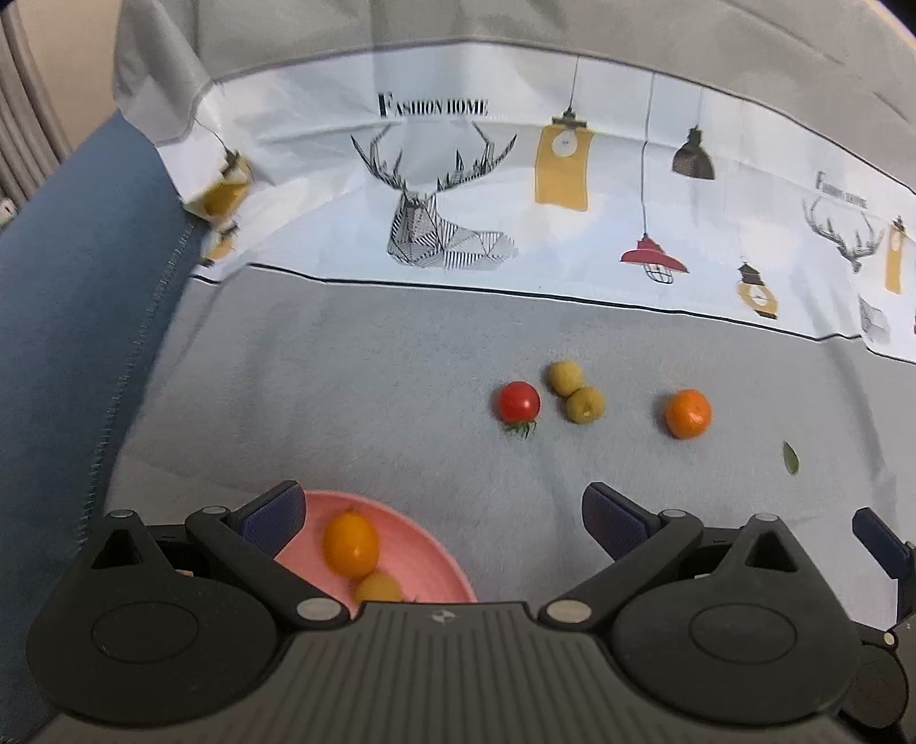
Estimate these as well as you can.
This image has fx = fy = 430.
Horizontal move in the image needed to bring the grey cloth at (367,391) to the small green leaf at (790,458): right.
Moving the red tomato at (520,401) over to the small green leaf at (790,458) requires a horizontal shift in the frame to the right.
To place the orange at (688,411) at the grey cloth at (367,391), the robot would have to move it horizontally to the left in the image.
